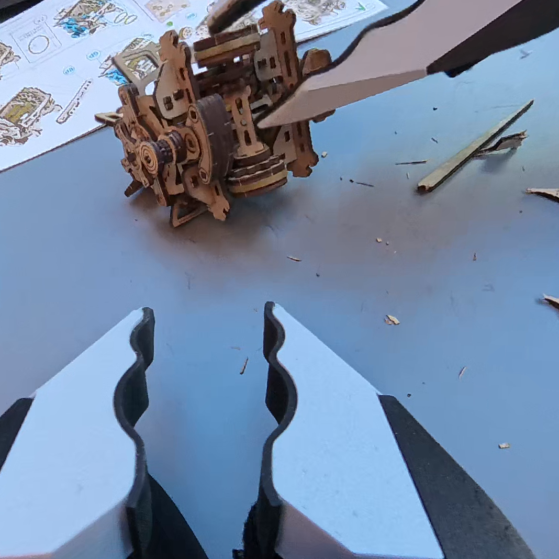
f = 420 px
Of the surface at <198, 493> and the surface at <553, 359>, is the latter farther from the camera?
=> Yep
What's the distance from my viewpoint to the surface at <491, 84>?
=> Close to 0.315 metres.
Say which is more distant from the camera: the surface at <334, 11> or the surface at <458, 185>.
=> The surface at <334, 11>, it's more distant.
Depth to the surface at <152, 156>, please.
=> Around 0.180 metres.
At what distance from the camera does the surface at <364, 33> appear?
=> Close to 0.175 metres.
In the actual world, the surface at <152, 156> is how far from the surface at <198, 493>?
=> Roughly 0.140 metres.
How far is the surface at <364, 33> from the surface at <491, 84>?
=> About 0.174 metres apart.
